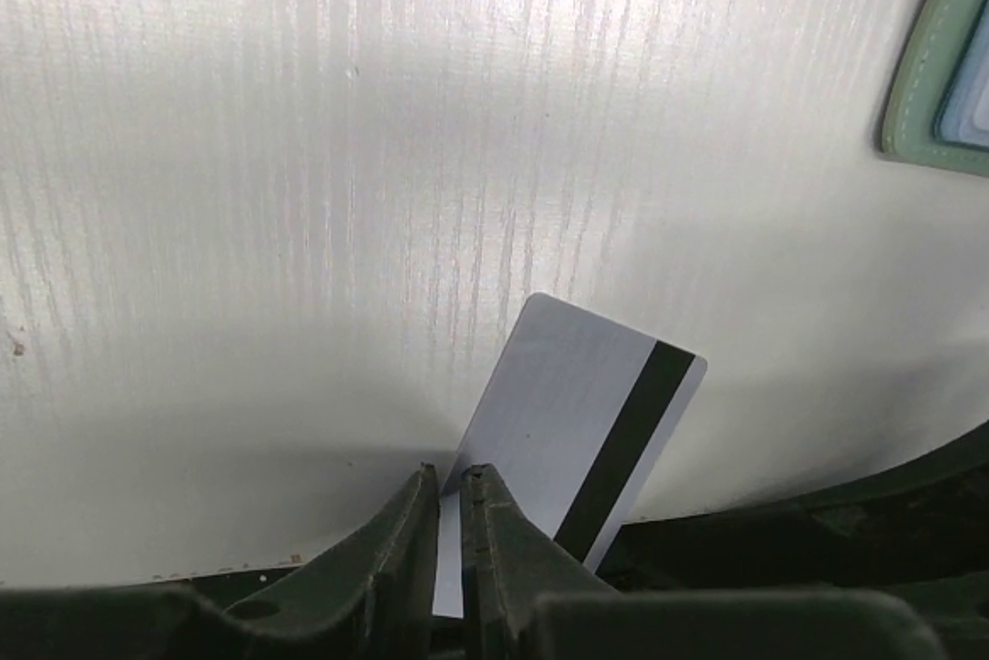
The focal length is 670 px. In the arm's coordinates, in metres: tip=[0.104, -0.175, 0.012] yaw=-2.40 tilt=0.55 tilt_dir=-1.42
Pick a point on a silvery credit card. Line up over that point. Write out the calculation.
Silvery credit card: at (586, 397)
Going straight down, the gripper lands at: (444, 471)
Offset right in the picture: about 0.035 m
Offset up in the picture: about 0.013 m
Picture right, in the arm's axes = (cos(yaw), sin(yaw)) = (cos(-2.40), sin(-2.40)) = (-0.737, -0.675)
Picture up, in the arm's axes = (-sin(yaw), cos(yaw)) = (0.675, -0.737)
Move = offset right * picture right + offset up * picture up = 0.035 * (-0.737, -0.675) + 0.013 * (0.675, -0.737) = (-0.017, -0.033) m
Target = tip + move = (0.104, -0.175) + (-0.017, -0.033) = (0.087, -0.208) m
Distance to move = sqrt((-0.017)^2 + (-0.033)^2) = 0.037 m
Lined up before the move (within 0.02 m)? 0.037 >= 0.02, so no
